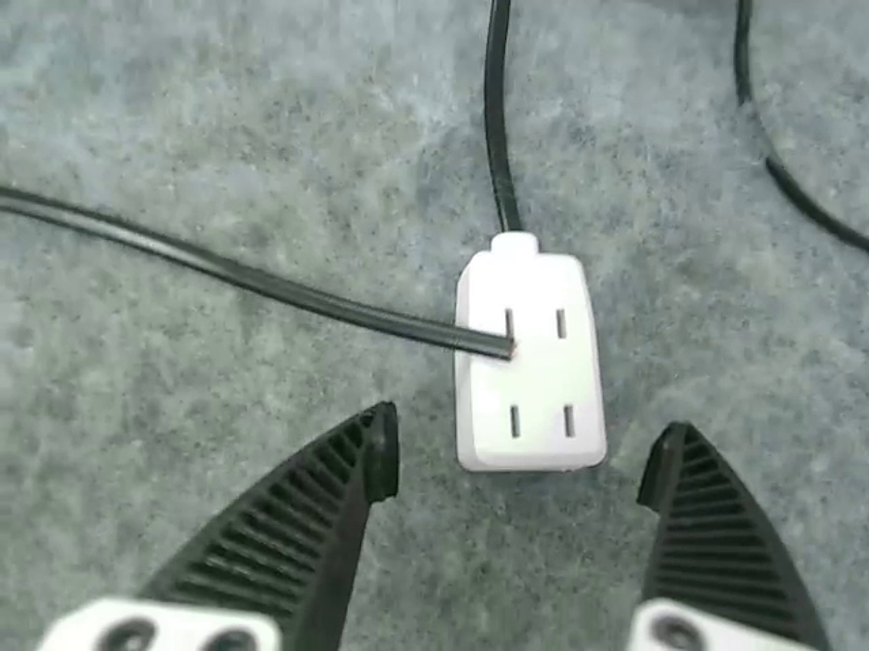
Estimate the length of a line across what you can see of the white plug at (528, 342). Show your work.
Real span: about 5.7 cm
Opposite edges: (526, 232), (532, 469)
Span in pixels = sqrt((532 - 526)^2 + (469 - 232)^2) = 237 px
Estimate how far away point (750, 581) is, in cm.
8.8
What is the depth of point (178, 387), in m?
0.139
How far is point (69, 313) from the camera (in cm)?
13.7
